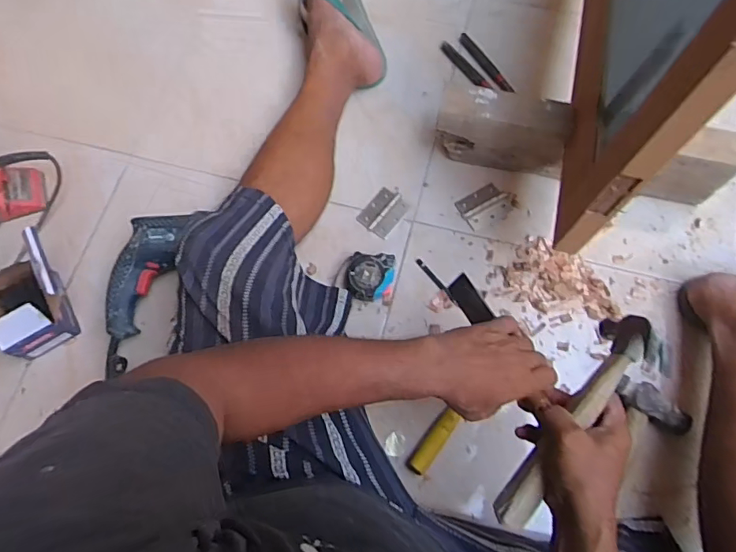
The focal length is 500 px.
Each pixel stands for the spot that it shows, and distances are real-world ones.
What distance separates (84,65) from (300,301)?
649 millimetres

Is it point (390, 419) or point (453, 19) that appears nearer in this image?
point (390, 419)

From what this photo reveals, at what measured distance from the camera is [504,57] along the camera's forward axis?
904mm

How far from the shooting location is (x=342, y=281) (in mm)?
785

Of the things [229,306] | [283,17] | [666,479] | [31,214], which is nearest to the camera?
[229,306]

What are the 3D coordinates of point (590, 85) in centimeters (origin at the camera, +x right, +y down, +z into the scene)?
(33.5, -28.7, 76.0)

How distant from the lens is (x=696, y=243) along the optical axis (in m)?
0.791

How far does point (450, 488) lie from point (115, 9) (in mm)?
1041

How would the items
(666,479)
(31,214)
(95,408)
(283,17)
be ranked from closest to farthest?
(95,408)
(666,479)
(31,214)
(283,17)

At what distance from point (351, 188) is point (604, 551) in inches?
23.76

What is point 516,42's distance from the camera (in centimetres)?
91.0

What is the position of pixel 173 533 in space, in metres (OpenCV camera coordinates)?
(-0.090, 0.119, 0.234)

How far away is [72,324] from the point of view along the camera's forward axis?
2.502 ft

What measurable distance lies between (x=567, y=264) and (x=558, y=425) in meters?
0.355

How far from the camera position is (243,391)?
0.427 meters

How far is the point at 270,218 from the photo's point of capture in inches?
26.17

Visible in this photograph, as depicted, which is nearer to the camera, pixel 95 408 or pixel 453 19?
pixel 95 408

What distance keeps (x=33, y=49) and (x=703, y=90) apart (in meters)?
1.091

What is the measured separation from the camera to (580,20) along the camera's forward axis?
2.804ft

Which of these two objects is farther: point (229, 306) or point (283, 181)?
point (283, 181)

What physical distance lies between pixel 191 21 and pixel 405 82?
1.409 feet

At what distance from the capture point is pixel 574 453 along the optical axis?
475 mm

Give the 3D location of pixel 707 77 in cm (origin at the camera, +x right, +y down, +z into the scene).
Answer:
(27.2, -15.9, 40.4)
